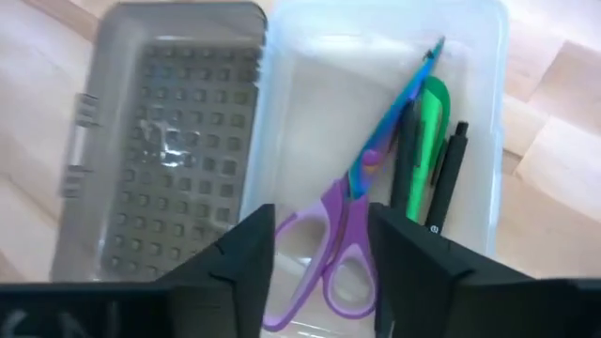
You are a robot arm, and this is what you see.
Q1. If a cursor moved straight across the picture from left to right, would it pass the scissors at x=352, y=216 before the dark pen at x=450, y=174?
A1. yes

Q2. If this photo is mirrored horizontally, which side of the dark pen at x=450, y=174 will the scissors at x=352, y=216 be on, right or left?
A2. right

